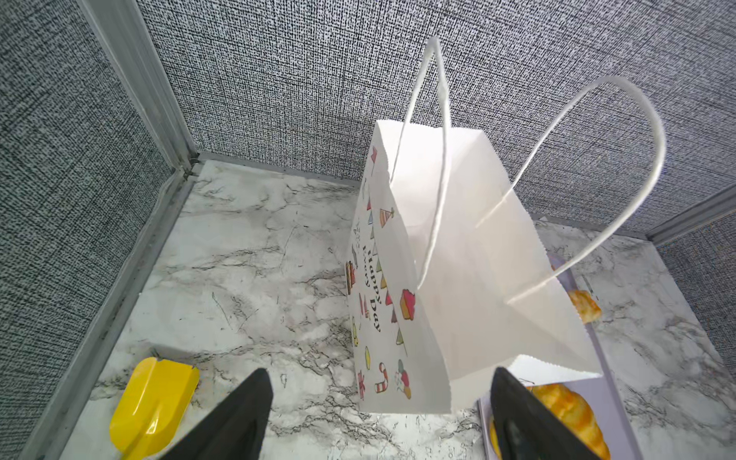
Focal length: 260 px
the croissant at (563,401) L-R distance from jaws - 10.9 in to the right.
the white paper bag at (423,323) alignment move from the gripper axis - 1.1 in to the right; 1.0 in down.
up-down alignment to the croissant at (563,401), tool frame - 11.4 in down.
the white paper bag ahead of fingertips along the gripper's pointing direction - 2.1 in.
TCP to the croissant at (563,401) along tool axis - 6.8 in.
